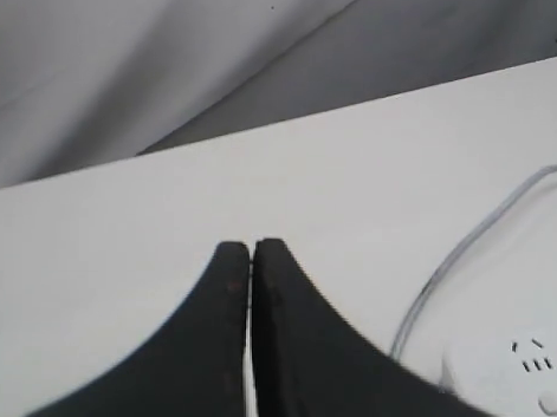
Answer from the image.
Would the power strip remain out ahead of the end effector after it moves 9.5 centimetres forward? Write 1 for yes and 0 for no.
1

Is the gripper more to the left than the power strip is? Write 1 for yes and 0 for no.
1

